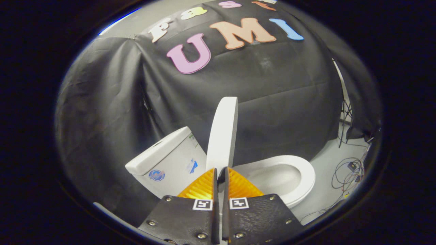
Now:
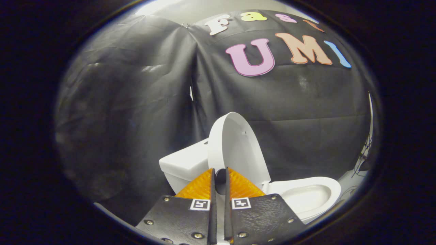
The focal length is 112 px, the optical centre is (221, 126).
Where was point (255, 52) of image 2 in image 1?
[192, 49]
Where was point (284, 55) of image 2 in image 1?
[219, 44]
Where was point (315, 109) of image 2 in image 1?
[260, 88]
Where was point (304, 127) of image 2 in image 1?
[252, 108]
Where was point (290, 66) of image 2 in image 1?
[226, 54]
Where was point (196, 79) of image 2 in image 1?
[146, 89]
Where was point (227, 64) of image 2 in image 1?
[170, 67]
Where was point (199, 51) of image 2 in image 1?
[145, 61]
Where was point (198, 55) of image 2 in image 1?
[144, 65]
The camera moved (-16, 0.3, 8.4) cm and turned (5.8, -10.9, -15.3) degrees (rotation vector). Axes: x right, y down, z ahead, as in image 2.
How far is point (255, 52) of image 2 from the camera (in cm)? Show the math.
Same point in image 1: (192, 49)
Lens distortion: too large to triangulate
Estimated depth ~ 57.4 cm
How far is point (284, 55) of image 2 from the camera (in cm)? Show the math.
Same point in image 1: (219, 44)
Lens distortion: too large to triangulate
Estimated depth ~ 47.9 cm
